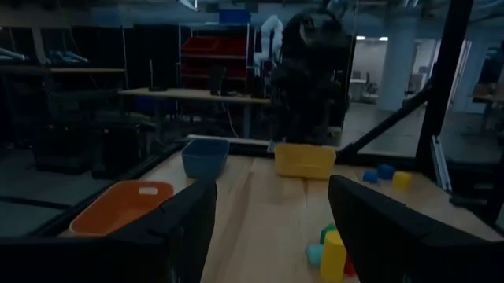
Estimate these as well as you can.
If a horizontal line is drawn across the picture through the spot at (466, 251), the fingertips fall above it.
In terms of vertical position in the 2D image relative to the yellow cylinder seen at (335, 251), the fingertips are further up.
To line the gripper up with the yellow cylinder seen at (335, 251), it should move 9 cm right and 17 cm down.
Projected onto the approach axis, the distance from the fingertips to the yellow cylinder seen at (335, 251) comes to 15 cm.
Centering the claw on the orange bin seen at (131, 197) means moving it 22 cm left and 18 cm down.
